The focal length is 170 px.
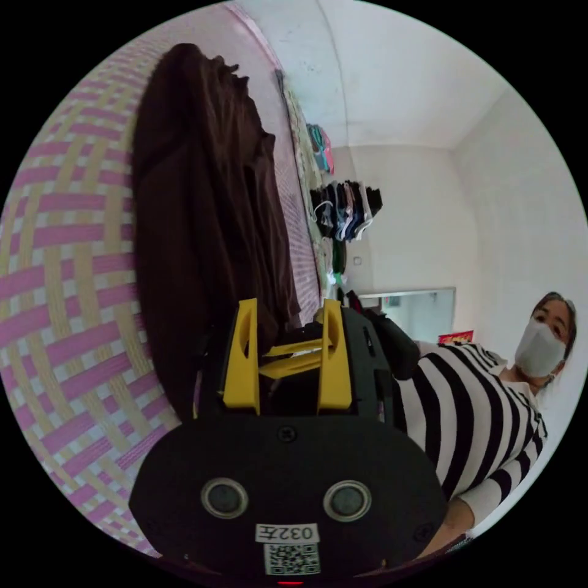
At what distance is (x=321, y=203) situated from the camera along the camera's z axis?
95.4cm

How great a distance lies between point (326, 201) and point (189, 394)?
3.604 feet

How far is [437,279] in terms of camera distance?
202.4 centimetres

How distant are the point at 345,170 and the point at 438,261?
1863mm

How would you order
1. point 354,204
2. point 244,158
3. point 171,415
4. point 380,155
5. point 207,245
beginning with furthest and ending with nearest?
1. point 380,155
2. point 354,204
3. point 244,158
4. point 207,245
5. point 171,415

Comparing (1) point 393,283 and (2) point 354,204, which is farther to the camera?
(1) point 393,283

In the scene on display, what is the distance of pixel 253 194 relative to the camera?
1.025 feet

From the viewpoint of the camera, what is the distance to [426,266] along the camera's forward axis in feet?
6.649

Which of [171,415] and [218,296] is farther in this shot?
[218,296]

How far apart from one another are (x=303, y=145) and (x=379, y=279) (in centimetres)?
190.0

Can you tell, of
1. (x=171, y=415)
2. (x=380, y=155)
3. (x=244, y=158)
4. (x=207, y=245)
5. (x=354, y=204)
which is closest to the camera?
(x=171, y=415)

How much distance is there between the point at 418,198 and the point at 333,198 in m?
1.896

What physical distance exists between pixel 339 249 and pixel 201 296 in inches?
39.55

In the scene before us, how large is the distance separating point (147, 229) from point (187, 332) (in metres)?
0.114

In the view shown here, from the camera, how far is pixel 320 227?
1045 mm

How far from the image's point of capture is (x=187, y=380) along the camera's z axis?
6.07 inches

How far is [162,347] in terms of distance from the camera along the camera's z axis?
134 mm

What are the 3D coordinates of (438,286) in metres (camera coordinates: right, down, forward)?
(2.103, -0.205, 2.037)

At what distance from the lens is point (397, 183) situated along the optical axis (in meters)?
1.830

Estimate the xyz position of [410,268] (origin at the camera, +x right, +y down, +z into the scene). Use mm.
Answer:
(1595, -444, 2100)

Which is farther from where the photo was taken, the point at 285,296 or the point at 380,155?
the point at 380,155

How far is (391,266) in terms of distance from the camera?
216.6cm

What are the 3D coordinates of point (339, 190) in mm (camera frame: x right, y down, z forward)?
(268, -686, 931)
